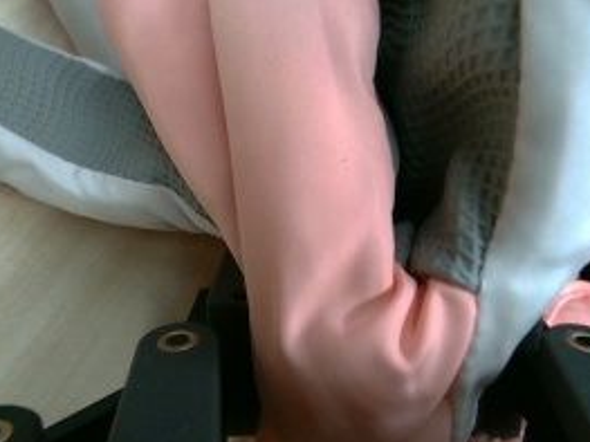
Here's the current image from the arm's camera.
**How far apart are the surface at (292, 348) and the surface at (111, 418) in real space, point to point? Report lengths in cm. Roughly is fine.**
3 cm

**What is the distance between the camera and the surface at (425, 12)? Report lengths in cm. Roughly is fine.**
7 cm

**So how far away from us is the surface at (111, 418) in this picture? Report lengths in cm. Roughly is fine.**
7 cm

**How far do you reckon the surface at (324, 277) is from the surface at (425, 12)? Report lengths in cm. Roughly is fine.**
4 cm

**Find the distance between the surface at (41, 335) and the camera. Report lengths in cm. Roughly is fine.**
10 cm

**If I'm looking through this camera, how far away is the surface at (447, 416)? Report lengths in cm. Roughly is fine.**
7 cm

